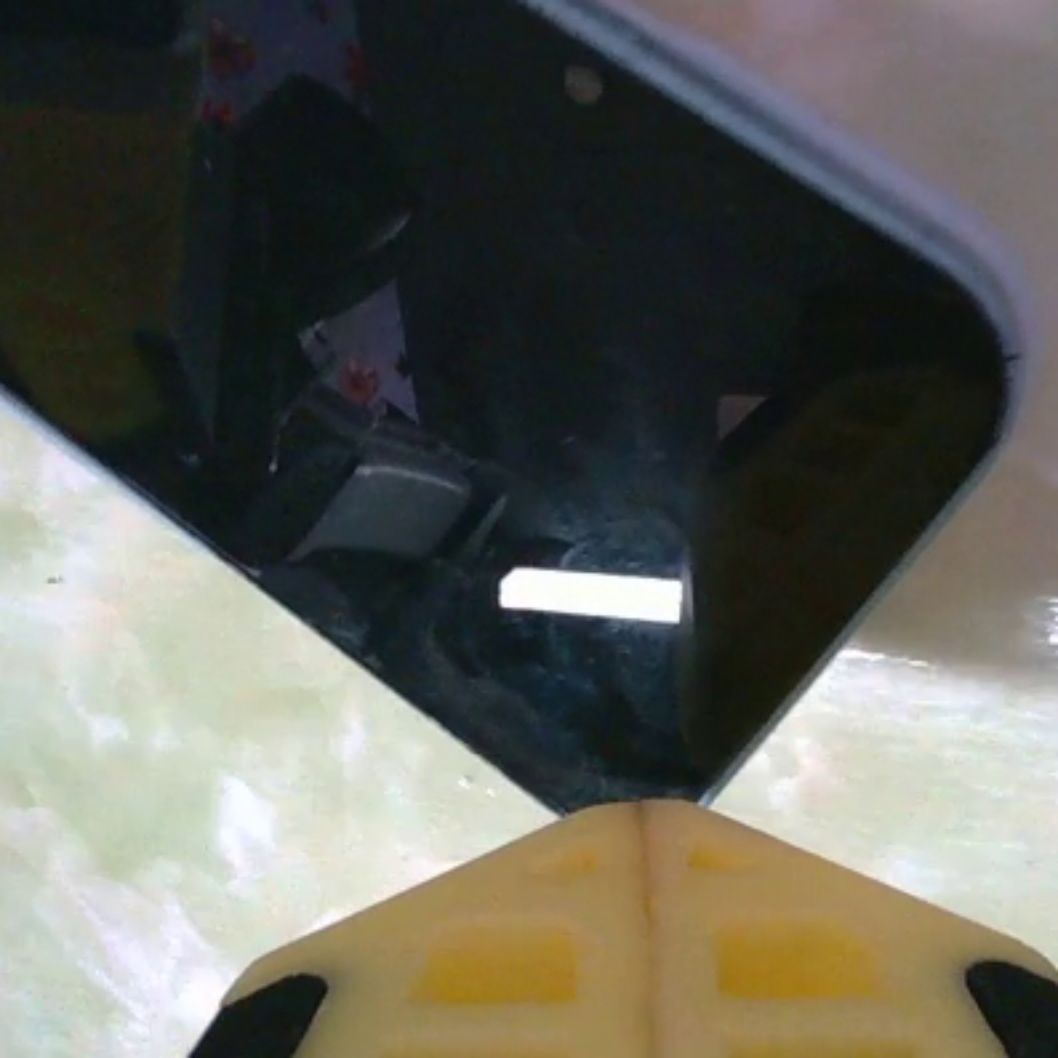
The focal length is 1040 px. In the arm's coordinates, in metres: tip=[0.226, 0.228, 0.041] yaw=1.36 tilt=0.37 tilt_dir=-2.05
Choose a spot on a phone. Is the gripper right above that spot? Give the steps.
Phone: pixel (435, 283)
Where the gripper would land: (691, 764)
Gap right in the picture ~ -0.025 m
Gap up in the picture ~ 0.048 m
Picture right, in the arm's axes = (cos(yaw), sin(yaw)) = (cos(1.36), sin(1.36)) = (0.209, 0.978)
Picture up, in the arm's axes = (-sin(yaw), cos(yaw)) = (-0.978, 0.209)
Move = gap right * picture right + gap up * picture up = -0.025 * (0.209, 0.978) + 0.048 * (-0.978, 0.209) = (-0.052, -0.014) m
New position = tip + move = (0.226, 0.228) + (-0.052, -0.014) = (0.174, 0.214) m
Distance to move = sqrt((-0.052)**2 + (-0.014)**2) = 0.054 m
Lined up (within 0.02 m)? 0.054 >= 0.02, so no
